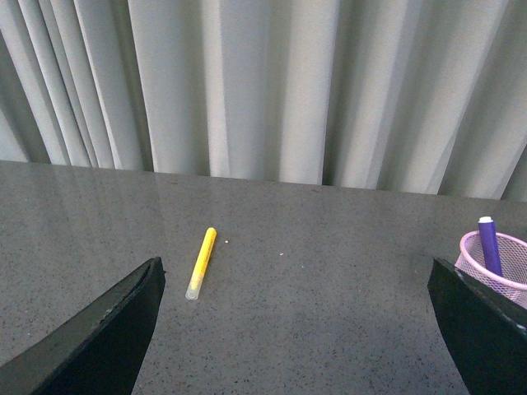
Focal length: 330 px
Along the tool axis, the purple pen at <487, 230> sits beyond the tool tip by 23.0 cm.
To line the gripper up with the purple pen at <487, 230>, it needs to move 24.9 cm to the right.
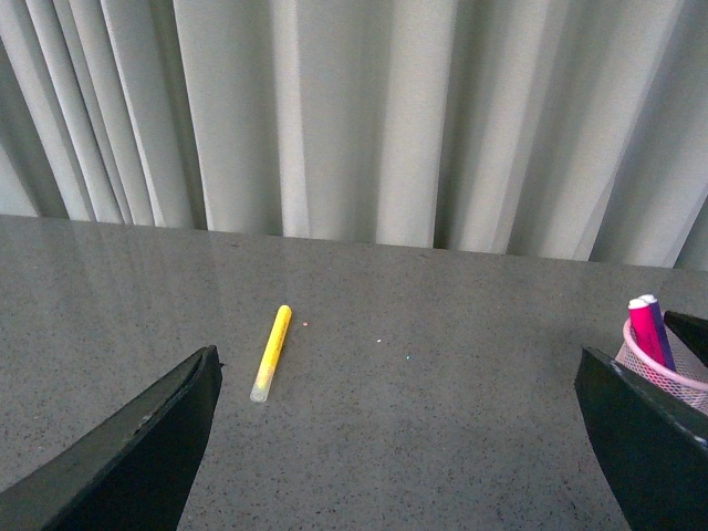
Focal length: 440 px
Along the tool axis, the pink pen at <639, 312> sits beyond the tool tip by 21.7 cm.
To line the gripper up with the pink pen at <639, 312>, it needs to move 22.6 cm to the right.
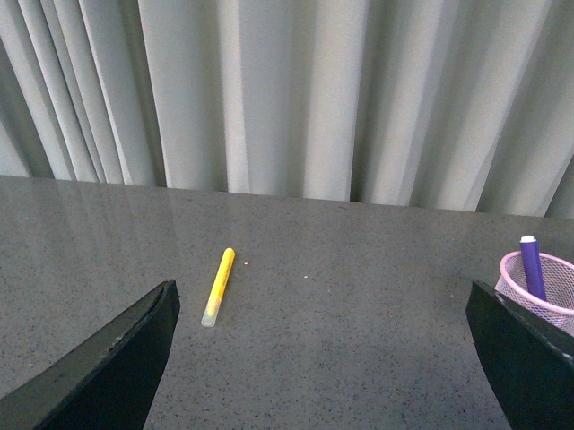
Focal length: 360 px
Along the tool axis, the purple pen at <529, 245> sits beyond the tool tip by 23.6 cm.
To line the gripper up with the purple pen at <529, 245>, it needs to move 25.0 cm to the right.
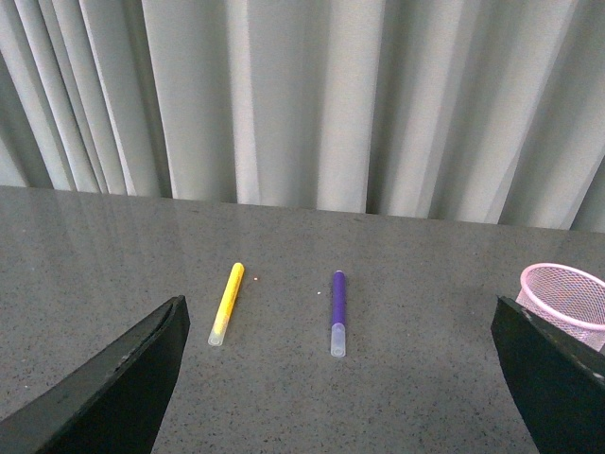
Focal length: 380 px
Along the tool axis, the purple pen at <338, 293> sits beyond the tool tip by 29.1 cm.
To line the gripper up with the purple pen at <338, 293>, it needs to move 3.7 cm to the right.
